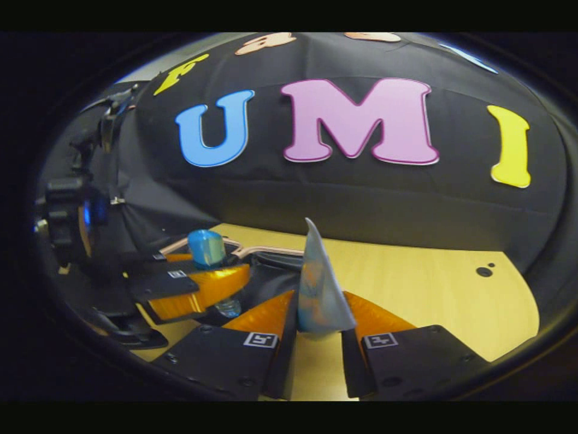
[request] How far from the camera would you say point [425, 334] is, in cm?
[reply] 4.8 cm
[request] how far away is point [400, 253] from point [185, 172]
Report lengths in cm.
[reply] 81.7 cm
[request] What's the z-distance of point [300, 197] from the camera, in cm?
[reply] 51.2 cm
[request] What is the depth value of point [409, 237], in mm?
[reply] 427 mm
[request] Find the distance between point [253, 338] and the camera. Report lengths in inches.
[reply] 2.6 in
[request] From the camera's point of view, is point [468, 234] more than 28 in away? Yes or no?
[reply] no
